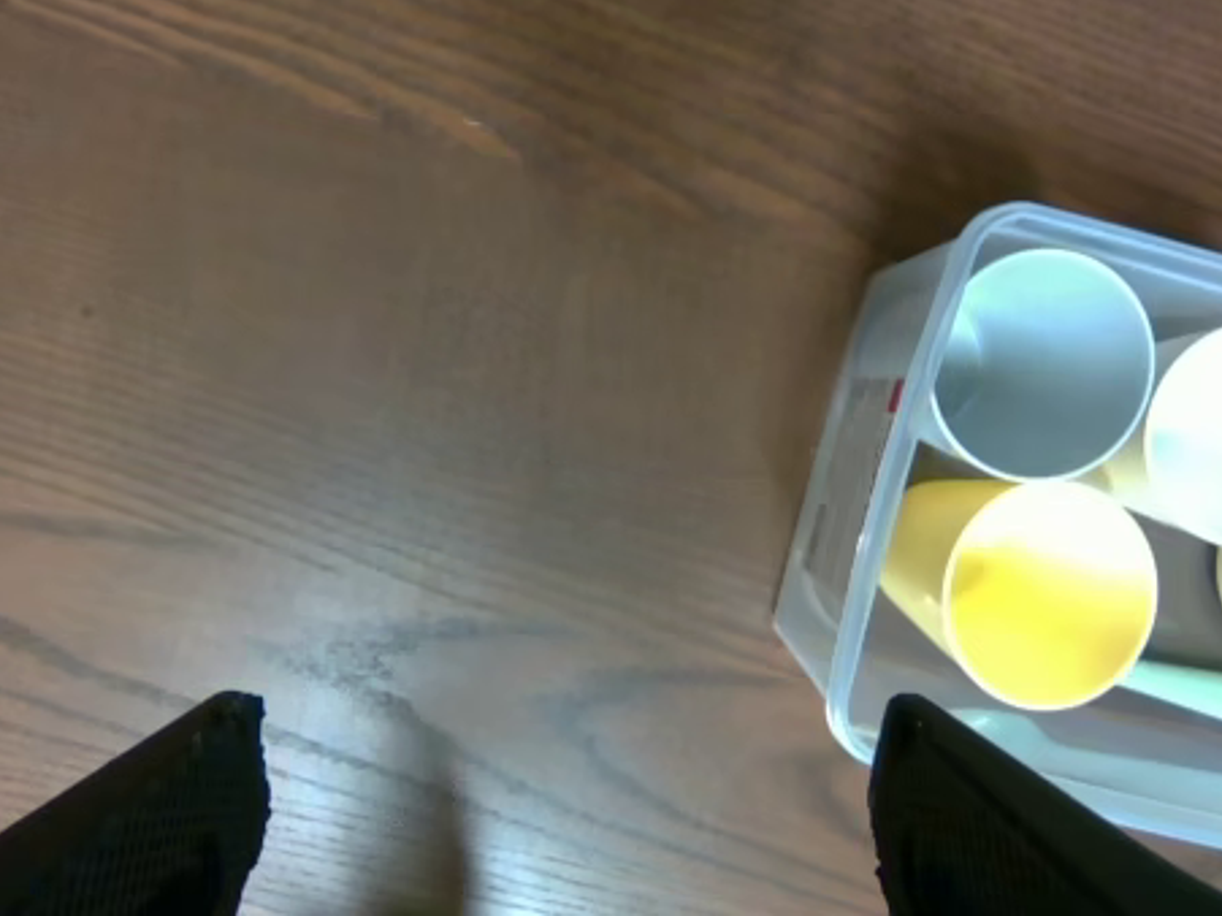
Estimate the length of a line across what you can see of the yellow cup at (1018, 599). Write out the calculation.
Actual size ≈ 7.4 cm
Edge pixels: (1015, 705), (1022, 486)
Size in pixels = √((1022 - 1015)² + (705 - 486)²) = 219 px
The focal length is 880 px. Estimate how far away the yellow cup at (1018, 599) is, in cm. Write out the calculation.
Depth = focal length · actual size / size in pixels = 880 · 7.4 / 219 = 29.7 cm
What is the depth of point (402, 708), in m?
0.368
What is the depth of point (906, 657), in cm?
38.0
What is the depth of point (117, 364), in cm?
34.8
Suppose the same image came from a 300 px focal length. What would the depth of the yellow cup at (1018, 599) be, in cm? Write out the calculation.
Depth = focal length · actual size / size in pixels = 300 · 7.4 / 219 = 10.1 cm
